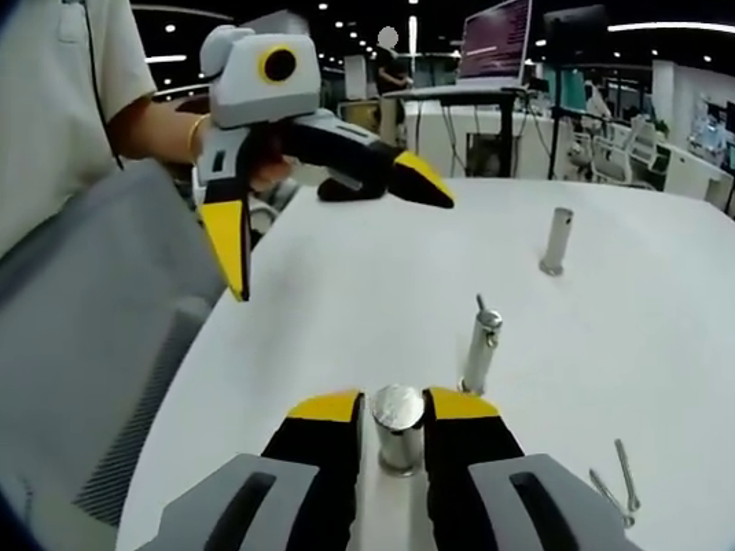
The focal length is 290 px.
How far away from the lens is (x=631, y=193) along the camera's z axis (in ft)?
1.378

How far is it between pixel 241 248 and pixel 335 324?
0.119m

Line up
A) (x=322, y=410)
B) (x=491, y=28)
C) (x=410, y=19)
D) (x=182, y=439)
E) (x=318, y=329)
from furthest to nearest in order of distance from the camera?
1. (x=410, y=19)
2. (x=491, y=28)
3. (x=318, y=329)
4. (x=182, y=439)
5. (x=322, y=410)

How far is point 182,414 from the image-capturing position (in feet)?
0.534

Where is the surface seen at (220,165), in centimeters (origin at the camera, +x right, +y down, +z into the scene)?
(-8.6, -6.2, 14.5)

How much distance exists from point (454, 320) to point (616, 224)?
34.1 centimetres

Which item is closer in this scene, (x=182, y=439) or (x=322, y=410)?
(x=322, y=410)

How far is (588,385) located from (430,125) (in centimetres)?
187.7

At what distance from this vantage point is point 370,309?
241mm

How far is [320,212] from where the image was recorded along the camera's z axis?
42.4 cm

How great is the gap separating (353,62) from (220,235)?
19.163 ft

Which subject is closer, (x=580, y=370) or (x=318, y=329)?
(x=580, y=370)

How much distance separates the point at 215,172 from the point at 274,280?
0.160 m

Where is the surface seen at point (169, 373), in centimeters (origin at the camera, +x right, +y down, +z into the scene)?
(-19.0, 9.5, 22.0)

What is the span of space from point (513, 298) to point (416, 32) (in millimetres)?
5855

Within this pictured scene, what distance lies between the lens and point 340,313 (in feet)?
0.790

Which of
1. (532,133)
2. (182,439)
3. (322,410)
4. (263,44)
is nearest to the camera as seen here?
(322,410)

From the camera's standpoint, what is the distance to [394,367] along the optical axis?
19.1cm

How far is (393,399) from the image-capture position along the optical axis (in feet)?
0.339

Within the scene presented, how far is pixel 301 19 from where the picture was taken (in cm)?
335.4

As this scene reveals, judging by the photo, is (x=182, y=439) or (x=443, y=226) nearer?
(x=182, y=439)

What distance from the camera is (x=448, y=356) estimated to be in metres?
0.192

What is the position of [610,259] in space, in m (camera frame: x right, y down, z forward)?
(0.284, -0.016, 0.253)
